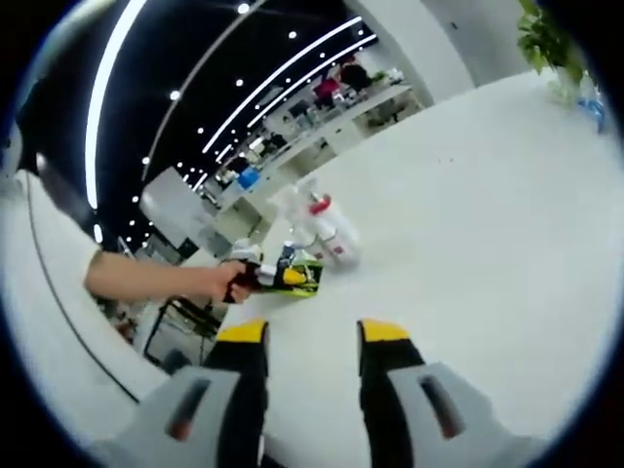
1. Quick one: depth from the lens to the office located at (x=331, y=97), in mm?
4006 mm
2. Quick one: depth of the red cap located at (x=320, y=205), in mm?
343 mm
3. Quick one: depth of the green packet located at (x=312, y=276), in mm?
414 mm
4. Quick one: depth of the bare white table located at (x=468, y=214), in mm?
263 mm
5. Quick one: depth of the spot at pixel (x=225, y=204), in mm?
3390 mm
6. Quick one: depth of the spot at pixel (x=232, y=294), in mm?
387 mm
